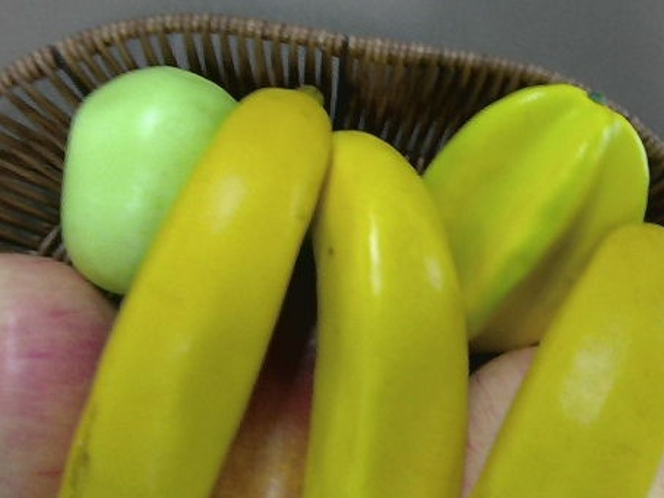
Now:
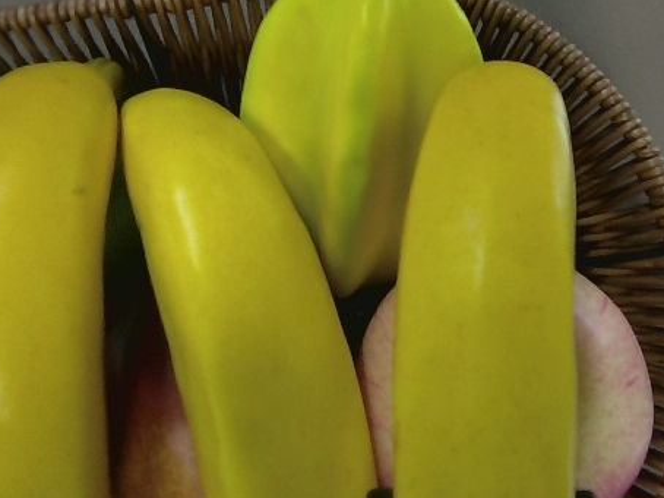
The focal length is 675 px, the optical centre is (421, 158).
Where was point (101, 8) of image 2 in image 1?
[319, 42]
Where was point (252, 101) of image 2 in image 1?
[442, 169]
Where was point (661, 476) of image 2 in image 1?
out of view
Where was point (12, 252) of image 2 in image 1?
[245, 254]
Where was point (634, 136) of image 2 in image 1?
out of view
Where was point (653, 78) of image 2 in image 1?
out of view
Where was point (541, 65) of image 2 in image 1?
out of view
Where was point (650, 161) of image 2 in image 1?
out of view
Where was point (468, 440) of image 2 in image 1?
out of view
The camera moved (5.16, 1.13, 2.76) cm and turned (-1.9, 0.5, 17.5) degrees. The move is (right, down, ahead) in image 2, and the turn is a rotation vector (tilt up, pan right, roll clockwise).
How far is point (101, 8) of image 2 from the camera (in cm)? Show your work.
Match in image 1: (319, 42)
Lens distortion: small
With the camera's turn undone = (319, 42) rotated by (1.9, -0.5, -17.5) degrees = (279, 56)
Shift in x = 279 − 101 = 178 px
Pixels from centre = 279 − 421 = -142 px
Depth = (focal length × move right − pixels from centre × move ahead) / shift = (675 × 5.16 − (-142) × 2.76) / 178 = (3483 − (-391.92)) / 178 = 3874.92 / 178 = 21.8 cm
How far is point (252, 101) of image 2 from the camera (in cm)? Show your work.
Match in image 1: (442, 169)
Lens distortion: small
With the camera's turn undone = (442, 169) rotated by (1.9, -0.5, -17.5) degrees = (435, 141)
Shift in x = 435 − 252 = 183 px
Pixels from centre = 435 − 421 = 14 px
Depth = (focal length × move right − pixels from centre × move ahead) / shift = (675 × 5.16 − 14 × 2.76) / 183 = (3483 − 38.64) / 183 = 3444.36 / 183 = 18.8 cm
